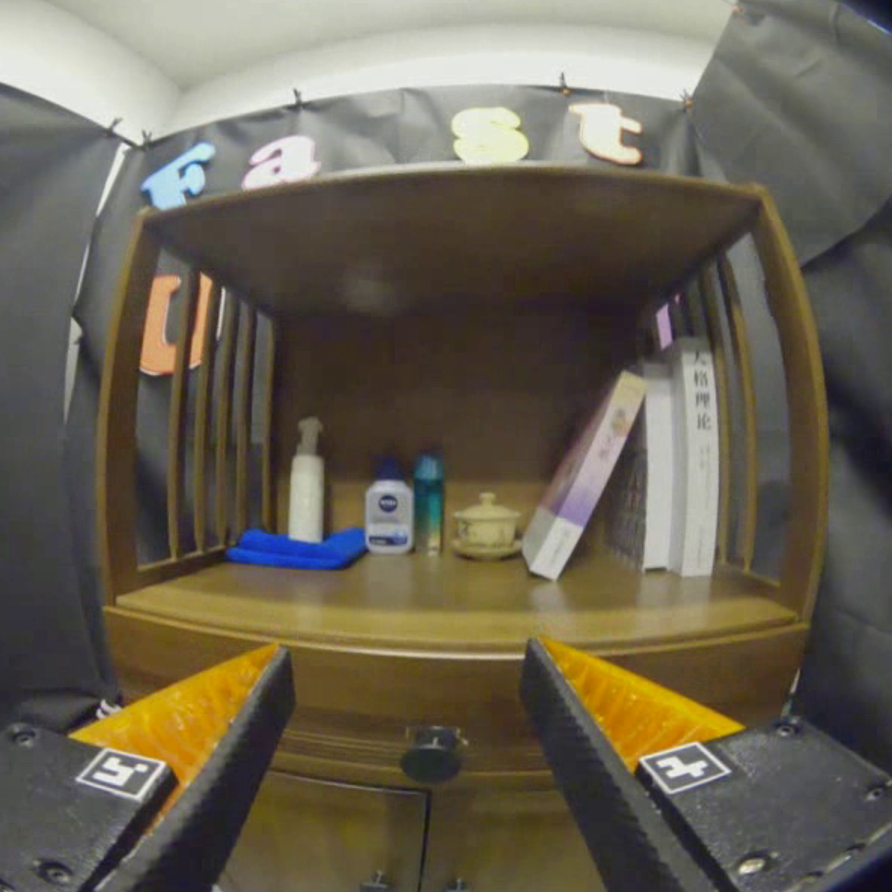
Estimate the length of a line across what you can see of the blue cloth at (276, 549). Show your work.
Actual size ~ 15.9 cm
Edges: (228, 550), (365, 548)
Apparent size = sqrt((365 - 228)**2 + (550 - 548)**2) = 137 px
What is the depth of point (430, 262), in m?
0.481
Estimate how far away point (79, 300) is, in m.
1.024
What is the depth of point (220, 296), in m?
0.504
